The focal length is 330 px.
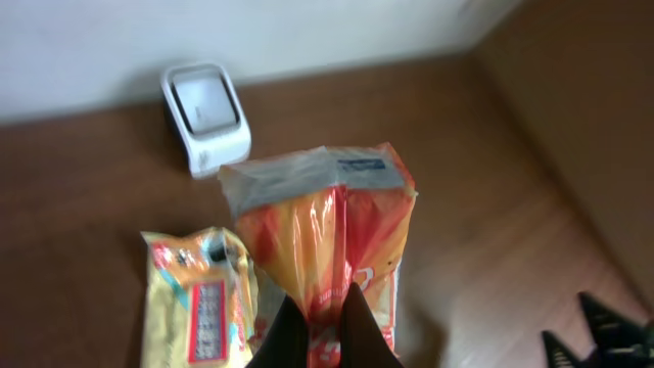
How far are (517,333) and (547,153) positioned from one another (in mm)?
520

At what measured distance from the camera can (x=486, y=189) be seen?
720 mm

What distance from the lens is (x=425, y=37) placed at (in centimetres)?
76.8

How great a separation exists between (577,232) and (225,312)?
2.769ft

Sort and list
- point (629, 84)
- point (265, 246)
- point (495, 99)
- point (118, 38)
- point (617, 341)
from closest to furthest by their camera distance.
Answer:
point (265, 246) → point (118, 38) → point (617, 341) → point (629, 84) → point (495, 99)

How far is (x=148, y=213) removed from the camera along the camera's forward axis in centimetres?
42.3

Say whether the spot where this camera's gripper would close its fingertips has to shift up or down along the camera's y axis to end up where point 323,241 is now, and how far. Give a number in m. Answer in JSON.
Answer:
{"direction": "up", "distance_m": 0.020}

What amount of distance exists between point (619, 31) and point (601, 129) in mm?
212

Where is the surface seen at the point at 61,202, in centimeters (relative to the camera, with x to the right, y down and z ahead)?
(-31.4, 2.1, 38.8)

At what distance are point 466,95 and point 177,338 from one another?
0.807 meters

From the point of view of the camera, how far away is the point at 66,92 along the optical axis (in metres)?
0.409

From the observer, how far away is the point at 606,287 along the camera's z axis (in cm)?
75.6

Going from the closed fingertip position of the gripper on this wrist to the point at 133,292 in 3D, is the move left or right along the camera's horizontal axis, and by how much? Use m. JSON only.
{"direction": "left", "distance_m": 0.224}

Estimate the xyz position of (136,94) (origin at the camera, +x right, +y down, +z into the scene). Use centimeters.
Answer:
(-27.3, -12.9, 47.1)

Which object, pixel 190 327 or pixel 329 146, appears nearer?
pixel 190 327

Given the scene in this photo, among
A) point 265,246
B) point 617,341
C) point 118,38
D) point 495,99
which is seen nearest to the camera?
point 265,246

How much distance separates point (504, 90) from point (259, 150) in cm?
76.0

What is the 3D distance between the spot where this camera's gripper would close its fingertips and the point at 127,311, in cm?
37.4

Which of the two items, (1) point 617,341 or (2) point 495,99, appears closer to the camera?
(1) point 617,341

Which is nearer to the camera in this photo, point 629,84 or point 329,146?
point 329,146

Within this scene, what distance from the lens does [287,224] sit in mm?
79

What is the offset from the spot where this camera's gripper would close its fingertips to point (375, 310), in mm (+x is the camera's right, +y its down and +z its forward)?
(16, 4, 5)

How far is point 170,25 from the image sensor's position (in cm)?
39.6

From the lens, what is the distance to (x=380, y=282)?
98mm

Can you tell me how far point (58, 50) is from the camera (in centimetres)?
35.6

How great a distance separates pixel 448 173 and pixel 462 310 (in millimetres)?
270

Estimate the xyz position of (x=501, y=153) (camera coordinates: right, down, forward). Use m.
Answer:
(0.420, -0.075, 0.797)
